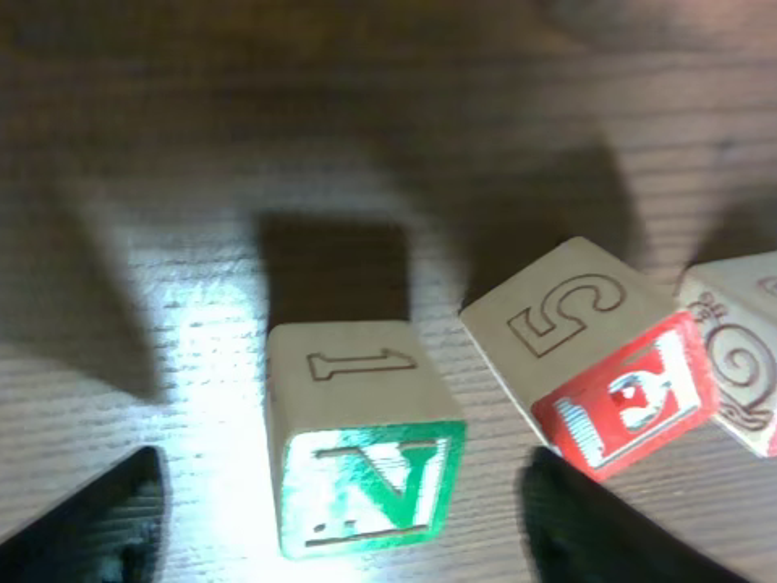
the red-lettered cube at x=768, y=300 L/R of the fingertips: right
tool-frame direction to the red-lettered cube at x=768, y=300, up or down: up
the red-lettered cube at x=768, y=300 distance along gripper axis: 2.3cm
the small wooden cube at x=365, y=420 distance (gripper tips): 2.2cm
